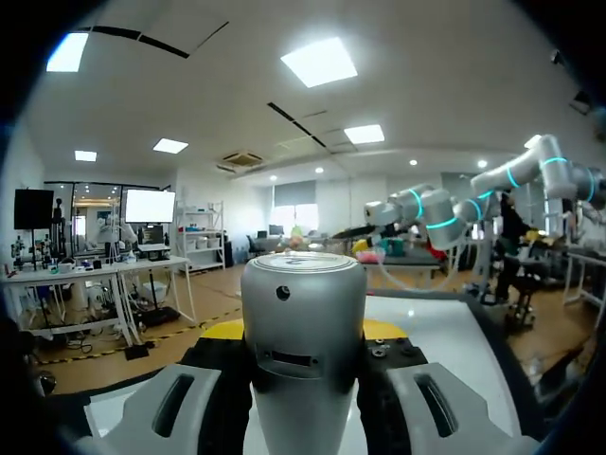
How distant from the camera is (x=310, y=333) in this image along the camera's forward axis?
6.5 cm

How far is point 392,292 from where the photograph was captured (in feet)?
2.51

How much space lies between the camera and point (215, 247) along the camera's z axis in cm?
465.6

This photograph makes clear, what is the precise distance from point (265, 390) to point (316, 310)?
5.0cm

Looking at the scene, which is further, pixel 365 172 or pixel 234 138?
pixel 365 172

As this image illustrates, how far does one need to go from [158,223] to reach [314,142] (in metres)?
2.97

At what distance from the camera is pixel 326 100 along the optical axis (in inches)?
84.63

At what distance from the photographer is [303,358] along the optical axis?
0.07 metres

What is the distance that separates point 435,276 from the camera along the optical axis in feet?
11.20

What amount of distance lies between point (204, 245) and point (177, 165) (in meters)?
2.08

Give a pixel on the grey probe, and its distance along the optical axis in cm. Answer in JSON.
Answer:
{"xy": [303, 323], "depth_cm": 6.5}

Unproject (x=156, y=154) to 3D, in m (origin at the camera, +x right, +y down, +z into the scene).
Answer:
(-3.107, -1.656, 3.018)

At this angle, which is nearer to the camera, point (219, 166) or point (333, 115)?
point (333, 115)

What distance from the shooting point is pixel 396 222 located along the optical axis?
57.5cm

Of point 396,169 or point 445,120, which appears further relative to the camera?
point 396,169

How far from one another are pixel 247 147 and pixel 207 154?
903mm

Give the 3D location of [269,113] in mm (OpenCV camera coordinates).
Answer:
(-535, -1693, 2404)

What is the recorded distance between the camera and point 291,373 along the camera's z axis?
0.07 metres
